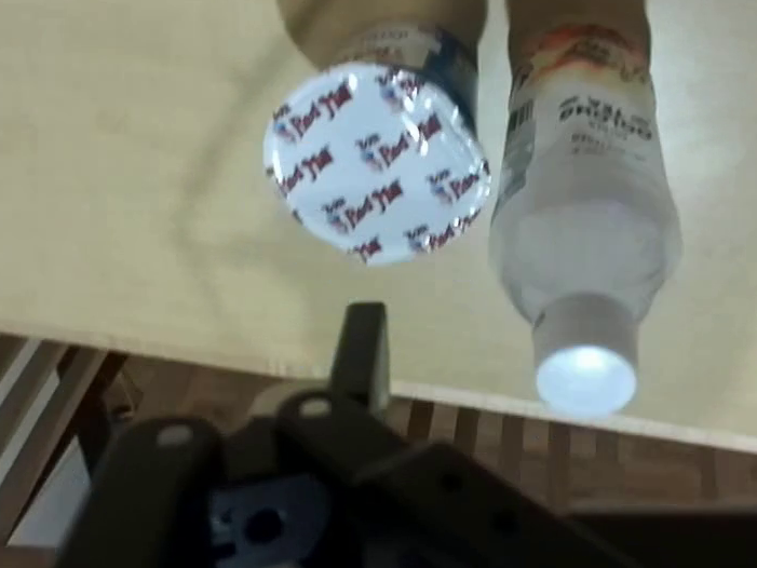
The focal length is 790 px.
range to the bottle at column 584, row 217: 10 inches
